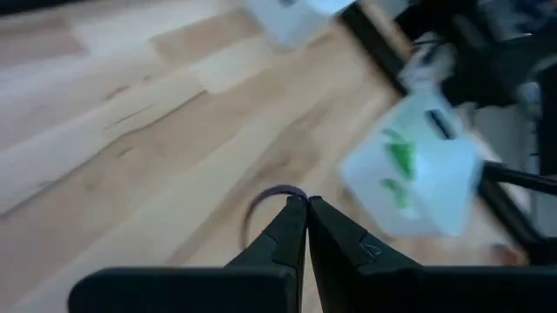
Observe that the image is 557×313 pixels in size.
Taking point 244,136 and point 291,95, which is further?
point 291,95

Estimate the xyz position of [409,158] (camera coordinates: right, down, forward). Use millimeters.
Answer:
(196, -1, 429)

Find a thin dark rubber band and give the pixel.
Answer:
(268, 204)

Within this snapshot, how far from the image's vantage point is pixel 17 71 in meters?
0.215

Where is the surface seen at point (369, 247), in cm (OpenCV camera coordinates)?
(2.1, 2.1, 6.6)

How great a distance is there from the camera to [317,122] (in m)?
0.375

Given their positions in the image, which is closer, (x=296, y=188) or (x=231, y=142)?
(x=231, y=142)

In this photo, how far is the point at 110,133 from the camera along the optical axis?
234 mm

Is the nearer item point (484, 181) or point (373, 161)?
point (373, 161)

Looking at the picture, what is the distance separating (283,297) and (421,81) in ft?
1.904

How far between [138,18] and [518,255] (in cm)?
73.4

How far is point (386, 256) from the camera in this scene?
0.203 ft

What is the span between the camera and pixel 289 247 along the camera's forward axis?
6.6 cm

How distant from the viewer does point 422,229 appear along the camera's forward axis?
1.043 feet

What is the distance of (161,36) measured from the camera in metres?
0.295

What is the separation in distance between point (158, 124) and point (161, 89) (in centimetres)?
3.9

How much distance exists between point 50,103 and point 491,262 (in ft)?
2.113

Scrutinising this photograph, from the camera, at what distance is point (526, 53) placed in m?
0.397
